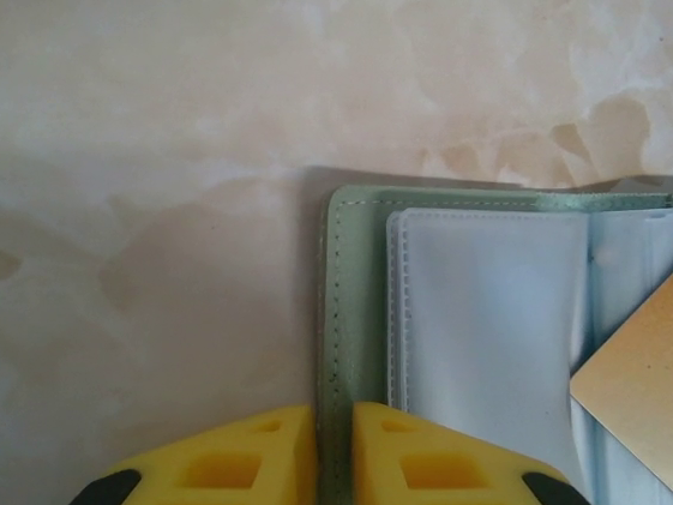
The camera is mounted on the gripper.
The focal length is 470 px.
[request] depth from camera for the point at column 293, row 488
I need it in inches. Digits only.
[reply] 2.7
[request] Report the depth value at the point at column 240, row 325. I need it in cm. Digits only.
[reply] 8.8
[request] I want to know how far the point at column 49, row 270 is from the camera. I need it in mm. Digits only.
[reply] 75
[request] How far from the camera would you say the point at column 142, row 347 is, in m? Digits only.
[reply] 0.081
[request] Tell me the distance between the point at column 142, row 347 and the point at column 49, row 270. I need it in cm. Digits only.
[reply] 1.9
